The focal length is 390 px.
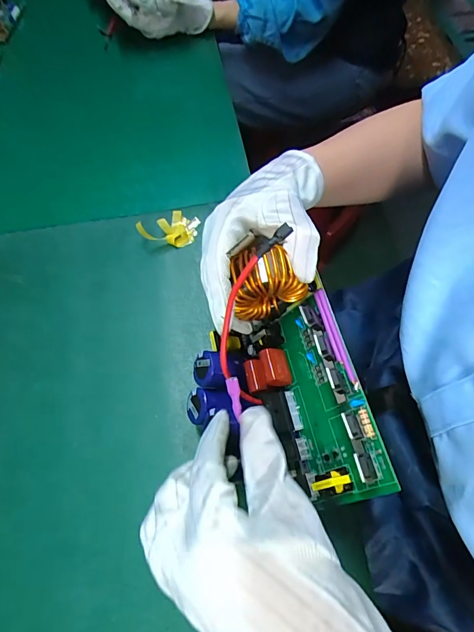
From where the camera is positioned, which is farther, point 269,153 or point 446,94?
point 269,153

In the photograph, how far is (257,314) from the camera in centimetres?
30.6

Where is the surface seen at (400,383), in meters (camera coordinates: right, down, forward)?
(0.158, 0.065, 0.376)

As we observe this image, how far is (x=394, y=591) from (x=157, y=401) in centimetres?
31.5

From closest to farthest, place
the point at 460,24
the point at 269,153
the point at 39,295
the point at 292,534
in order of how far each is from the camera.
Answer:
1. the point at 292,534
2. the point at 39,295
3. the point at 269,153
4. the point at 460,24

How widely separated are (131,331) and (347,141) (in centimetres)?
28.0

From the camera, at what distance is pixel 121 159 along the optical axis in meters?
0.775

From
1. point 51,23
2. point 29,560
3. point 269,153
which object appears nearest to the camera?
point 29,560

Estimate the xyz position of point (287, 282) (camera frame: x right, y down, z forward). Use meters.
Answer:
(0.035, -0.024, 0.275)

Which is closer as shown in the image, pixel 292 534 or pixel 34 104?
pixel 292 534

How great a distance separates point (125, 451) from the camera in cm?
35.1

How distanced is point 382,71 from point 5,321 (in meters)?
0.894

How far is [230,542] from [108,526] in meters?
0.190

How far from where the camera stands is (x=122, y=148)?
2.482 feet

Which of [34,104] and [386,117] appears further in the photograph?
[34,104]

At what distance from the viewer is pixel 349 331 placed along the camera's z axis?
0.480 meters

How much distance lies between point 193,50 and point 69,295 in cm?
47.6

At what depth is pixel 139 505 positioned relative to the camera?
331 mm

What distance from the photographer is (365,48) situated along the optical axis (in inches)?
31.06

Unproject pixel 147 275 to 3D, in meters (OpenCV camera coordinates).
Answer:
(-0.100, -0.046, 0.440)

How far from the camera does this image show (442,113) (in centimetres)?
33.1

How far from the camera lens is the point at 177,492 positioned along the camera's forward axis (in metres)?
0.220

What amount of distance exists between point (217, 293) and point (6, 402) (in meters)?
0.248
